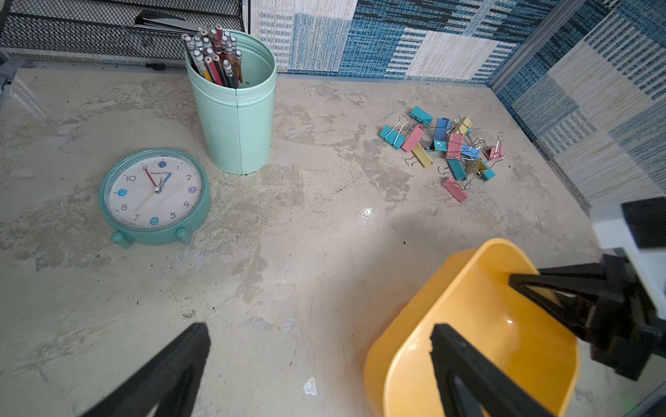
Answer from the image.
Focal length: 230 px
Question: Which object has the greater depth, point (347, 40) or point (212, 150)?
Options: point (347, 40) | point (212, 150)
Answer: point (347, 40)

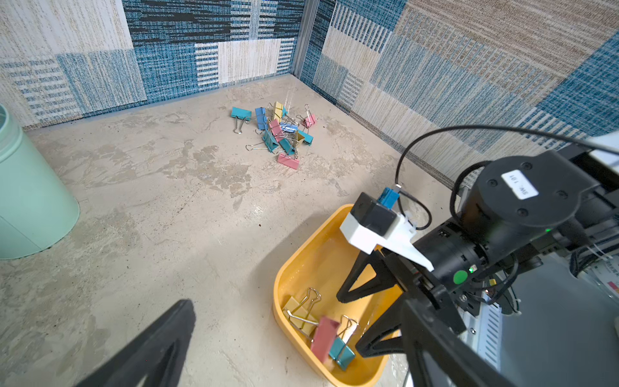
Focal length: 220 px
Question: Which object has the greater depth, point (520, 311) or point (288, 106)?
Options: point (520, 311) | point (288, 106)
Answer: point (288, 106)

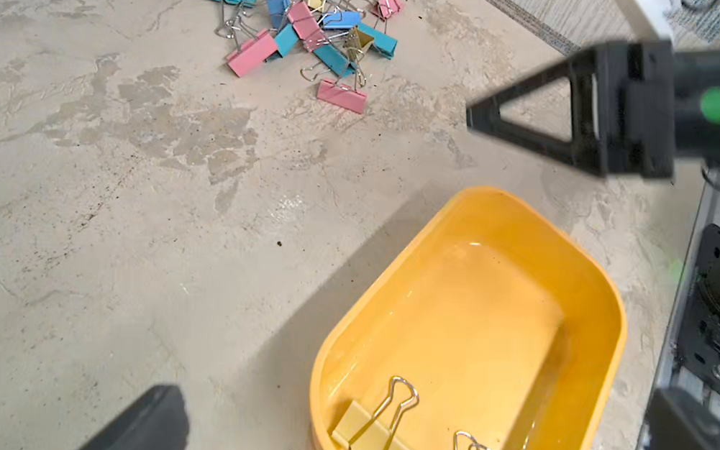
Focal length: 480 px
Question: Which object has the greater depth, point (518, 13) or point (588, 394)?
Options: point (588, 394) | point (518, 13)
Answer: point (518, 13)

